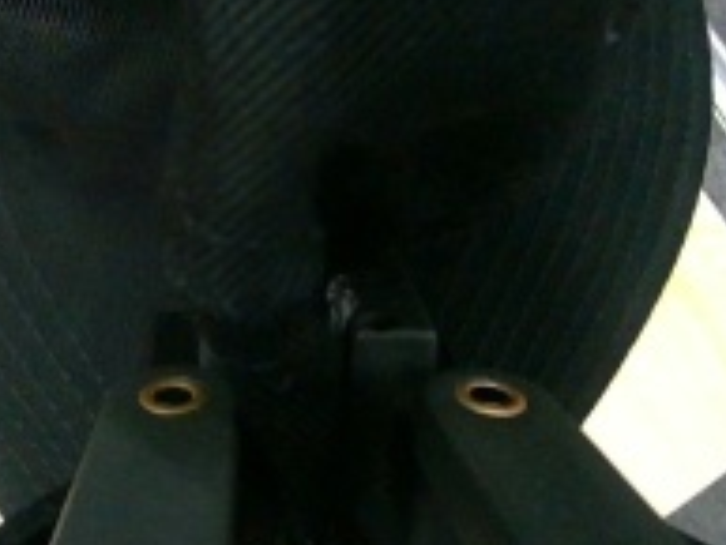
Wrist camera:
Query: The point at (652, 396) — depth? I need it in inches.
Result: That's 19.6 in.
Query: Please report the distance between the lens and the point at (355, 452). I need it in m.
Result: About 0.089 m from the camera.
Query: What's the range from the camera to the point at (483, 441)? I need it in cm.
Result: The point at (483, 441) sits about 7.5 cm away.
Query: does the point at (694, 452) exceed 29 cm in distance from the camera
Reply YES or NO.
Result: YES
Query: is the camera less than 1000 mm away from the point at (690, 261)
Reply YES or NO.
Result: YES
